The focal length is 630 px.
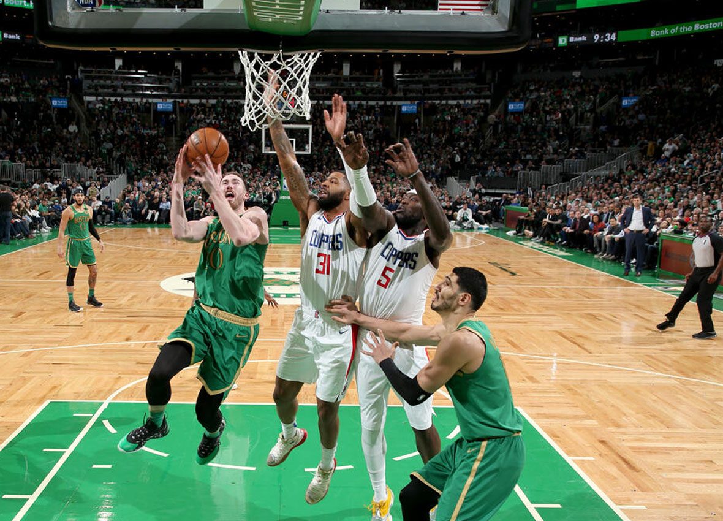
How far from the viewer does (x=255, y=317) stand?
4.47 metres

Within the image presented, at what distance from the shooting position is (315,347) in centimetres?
417

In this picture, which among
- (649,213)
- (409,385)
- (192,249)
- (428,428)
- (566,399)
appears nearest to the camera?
(409,385)

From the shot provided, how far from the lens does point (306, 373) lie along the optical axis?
169 inches

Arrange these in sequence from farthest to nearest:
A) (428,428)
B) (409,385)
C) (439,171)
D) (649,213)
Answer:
(439,171) > (649,213) > (428,428) > (409,385)

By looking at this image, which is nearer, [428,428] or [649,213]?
[428,428]

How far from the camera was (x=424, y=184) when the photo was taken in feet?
12.1

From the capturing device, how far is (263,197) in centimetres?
2392

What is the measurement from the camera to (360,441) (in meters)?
5.20

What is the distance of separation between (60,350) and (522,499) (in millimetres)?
5532

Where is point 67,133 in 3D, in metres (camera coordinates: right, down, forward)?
(-14.34, -6.17, 30.97)

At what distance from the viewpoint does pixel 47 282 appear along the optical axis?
11617 mm

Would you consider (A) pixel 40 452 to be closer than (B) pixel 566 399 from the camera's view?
Yes

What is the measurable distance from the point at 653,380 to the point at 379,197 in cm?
1908

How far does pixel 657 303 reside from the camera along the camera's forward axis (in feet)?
36.0

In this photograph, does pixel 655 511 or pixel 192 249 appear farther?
pixel 192 249

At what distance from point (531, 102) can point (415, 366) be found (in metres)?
30.9

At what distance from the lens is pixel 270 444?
5.04m

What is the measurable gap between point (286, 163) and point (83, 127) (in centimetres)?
3144

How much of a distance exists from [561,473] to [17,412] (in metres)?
4.56

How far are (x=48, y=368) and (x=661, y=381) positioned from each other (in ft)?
21.5

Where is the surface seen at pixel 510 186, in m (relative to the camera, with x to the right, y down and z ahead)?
(6.77, -3.38, 28.81)

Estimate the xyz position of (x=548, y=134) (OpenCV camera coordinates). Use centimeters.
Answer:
(914, -615, 3100)
